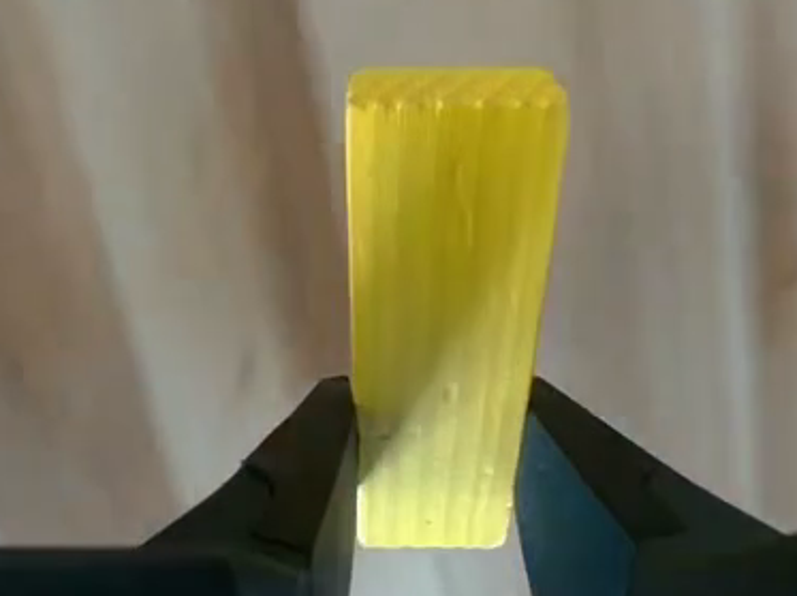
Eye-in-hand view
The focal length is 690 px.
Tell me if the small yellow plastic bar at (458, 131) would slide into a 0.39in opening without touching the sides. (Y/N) N
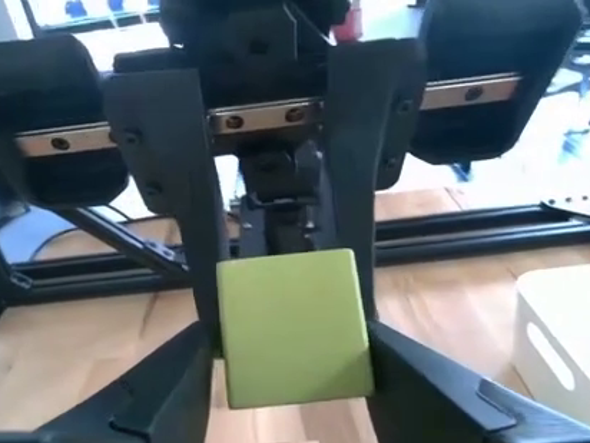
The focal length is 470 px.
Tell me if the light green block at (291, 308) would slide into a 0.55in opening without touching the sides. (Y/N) N
